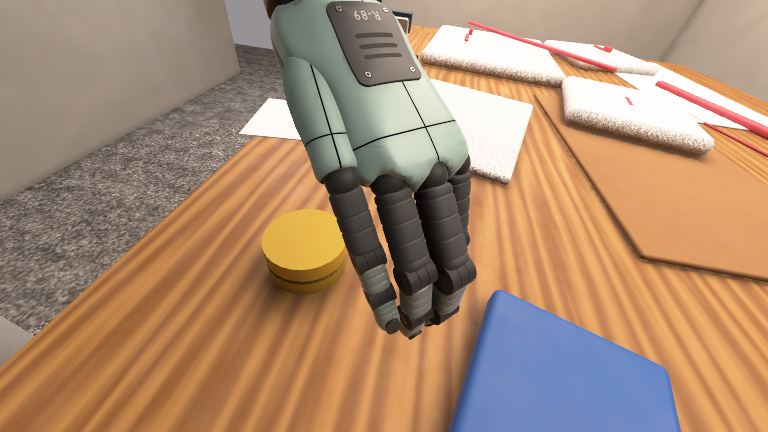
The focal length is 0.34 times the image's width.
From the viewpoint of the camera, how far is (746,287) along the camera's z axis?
1.390 feet

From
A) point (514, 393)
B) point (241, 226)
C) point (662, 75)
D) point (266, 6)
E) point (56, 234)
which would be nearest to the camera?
point (266, 6)

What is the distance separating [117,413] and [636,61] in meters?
2.06

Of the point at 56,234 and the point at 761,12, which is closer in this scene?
the point at 56,234

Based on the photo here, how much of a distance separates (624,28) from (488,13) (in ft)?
3.27

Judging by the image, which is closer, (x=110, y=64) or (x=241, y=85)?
(x=110, y=64)

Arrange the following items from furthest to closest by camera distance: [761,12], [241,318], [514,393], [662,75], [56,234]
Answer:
1. [761,12]
2. [662,75]
3. [56,234]
4. [241,318]
5. [514,393]

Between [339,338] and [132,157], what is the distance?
213.3 centimetres

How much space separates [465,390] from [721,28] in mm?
2887

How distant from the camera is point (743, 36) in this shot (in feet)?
5.42

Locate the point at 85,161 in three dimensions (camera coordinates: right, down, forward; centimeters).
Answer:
(-175.9, -32.1, 167.1)

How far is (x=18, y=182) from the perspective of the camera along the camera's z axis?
1.43m

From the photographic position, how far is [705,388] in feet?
1.01

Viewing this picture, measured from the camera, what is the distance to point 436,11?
2213 mm

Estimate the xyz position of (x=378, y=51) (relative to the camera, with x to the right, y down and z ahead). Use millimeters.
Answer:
(-2, -72, 124)

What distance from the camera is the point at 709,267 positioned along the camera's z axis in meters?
0.43

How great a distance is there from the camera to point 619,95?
878mm

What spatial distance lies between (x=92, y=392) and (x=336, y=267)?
9.44 inches

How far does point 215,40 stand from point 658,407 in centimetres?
340.7

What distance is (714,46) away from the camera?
71.18 inches

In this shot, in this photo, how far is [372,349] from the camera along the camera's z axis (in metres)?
0.30

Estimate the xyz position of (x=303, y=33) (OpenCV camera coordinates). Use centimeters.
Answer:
(-3.4, -7.8, 12.1)

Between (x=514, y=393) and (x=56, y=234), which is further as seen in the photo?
(x=56, y=234)
